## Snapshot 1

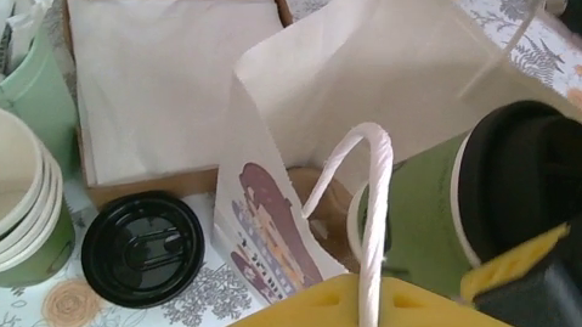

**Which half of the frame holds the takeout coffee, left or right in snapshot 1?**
right

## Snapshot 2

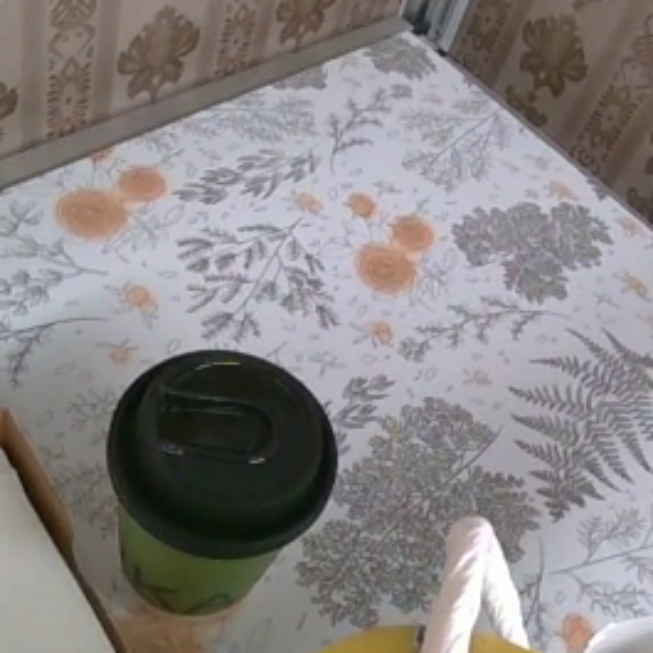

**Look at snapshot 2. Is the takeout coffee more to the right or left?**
left

